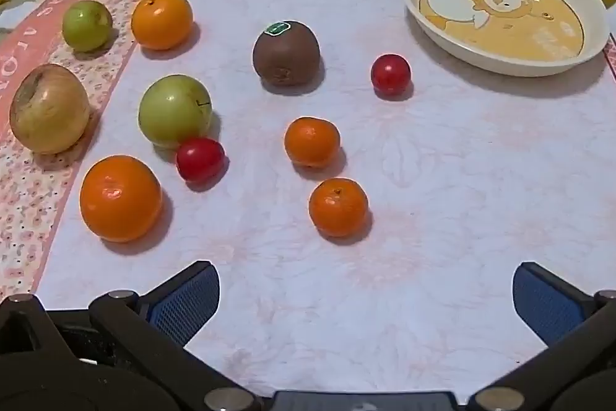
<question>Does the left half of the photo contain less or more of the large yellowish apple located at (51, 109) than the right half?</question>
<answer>more</answer>
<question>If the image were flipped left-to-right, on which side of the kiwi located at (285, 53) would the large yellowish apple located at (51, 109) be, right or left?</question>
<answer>right</answer>
